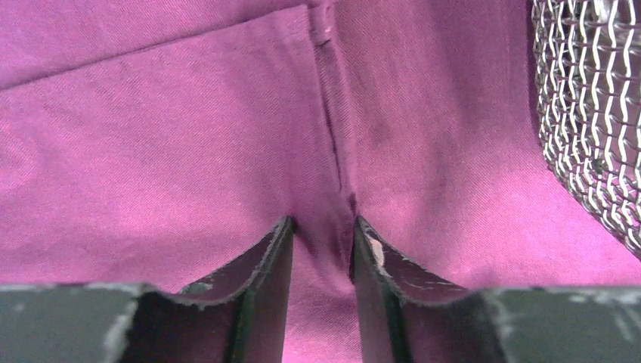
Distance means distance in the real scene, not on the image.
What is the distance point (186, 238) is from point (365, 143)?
0.094 meters

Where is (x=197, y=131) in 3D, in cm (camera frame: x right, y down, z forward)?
(-5.1, -2.1, 13.1)

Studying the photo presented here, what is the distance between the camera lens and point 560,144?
11.1 cm

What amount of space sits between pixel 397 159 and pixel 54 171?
14.8 centimetres

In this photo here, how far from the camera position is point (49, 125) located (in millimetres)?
131

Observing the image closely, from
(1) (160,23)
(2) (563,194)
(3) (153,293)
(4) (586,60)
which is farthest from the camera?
(2) (563,194)

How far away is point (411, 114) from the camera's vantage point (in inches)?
5.05

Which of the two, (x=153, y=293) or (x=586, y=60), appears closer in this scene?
(x=153, y=293)

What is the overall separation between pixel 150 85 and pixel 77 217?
0.079 meters

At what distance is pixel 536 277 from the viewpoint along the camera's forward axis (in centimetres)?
15.9

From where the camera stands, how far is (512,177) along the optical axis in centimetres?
13.6

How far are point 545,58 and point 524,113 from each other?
0.078 ft

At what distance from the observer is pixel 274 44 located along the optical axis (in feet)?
0.374

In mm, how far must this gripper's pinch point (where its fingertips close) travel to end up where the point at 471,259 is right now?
73

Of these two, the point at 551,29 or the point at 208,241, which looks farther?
the point at 208,241

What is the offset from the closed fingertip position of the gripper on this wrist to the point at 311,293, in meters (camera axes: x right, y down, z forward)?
(-0.005, 0.037, 0.013)

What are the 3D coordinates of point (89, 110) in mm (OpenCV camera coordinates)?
(-93, -28, 127)

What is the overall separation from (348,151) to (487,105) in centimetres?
5.6

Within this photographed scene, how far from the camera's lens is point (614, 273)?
15.6 centimetres

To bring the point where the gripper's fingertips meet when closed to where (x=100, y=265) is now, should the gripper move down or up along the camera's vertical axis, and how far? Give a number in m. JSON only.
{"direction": "down", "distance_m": 0.023}

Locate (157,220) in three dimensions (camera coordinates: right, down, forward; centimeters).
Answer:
(-7.7, 1.7, 14.9)

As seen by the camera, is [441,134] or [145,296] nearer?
[145,296]

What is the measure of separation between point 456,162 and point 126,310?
0.422 ft

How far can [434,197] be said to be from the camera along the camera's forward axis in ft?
0.470

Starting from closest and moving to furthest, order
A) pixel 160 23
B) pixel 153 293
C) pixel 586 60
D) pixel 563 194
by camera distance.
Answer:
pixel 153 293 < pixel 586 60 < pixel 160 23 < pixel 563 194

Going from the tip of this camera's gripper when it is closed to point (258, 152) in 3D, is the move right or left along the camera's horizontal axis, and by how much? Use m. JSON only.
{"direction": "left", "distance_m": 0.026}

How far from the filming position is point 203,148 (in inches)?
5.27
